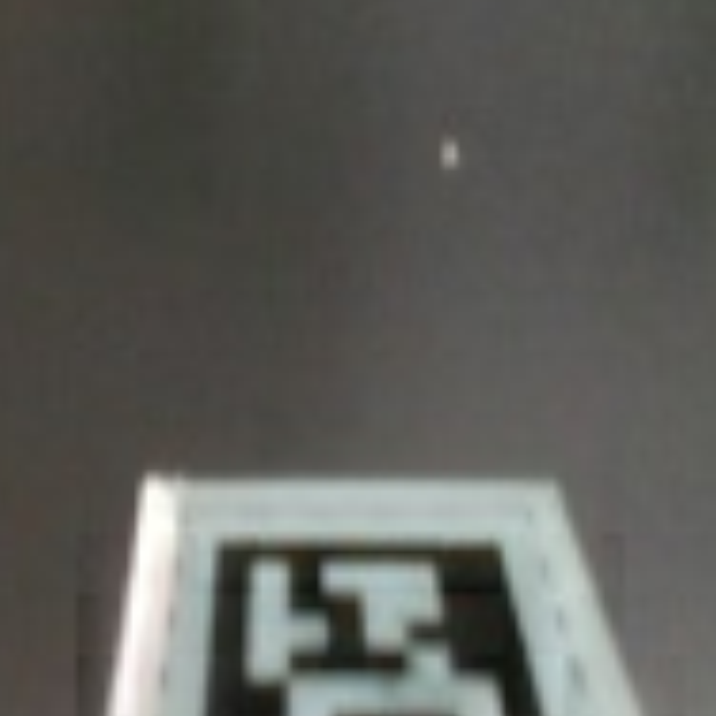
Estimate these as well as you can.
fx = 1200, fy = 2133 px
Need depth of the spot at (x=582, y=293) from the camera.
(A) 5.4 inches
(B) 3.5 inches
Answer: A
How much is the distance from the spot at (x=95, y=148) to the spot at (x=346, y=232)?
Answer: 1.1 inches
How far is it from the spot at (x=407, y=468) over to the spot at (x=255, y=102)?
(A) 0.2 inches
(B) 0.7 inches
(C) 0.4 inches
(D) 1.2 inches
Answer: D
